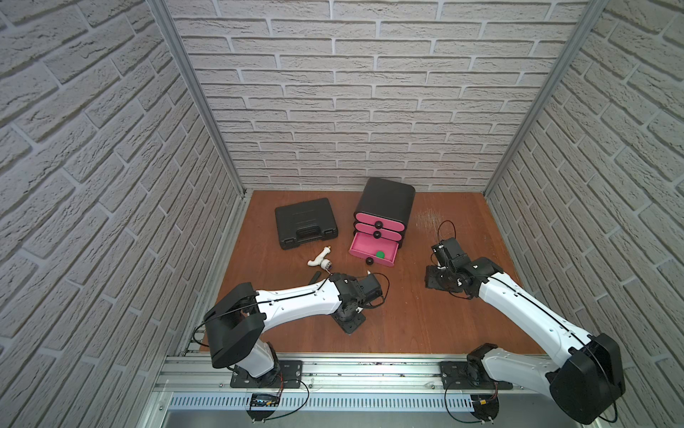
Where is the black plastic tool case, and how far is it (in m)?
(309, 221), 1.049 m
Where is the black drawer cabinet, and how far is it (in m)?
(391, 200), 0.993 m
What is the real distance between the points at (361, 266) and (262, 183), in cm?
64.0
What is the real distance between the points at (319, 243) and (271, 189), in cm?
41.5
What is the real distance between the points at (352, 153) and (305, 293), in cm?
73.5
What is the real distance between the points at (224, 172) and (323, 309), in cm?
86.1
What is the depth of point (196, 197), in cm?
91.6
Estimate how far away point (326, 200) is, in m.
1.124
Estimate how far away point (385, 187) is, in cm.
101.5
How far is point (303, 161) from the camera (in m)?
1.138
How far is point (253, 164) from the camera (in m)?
1.153
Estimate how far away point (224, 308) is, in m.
0.460
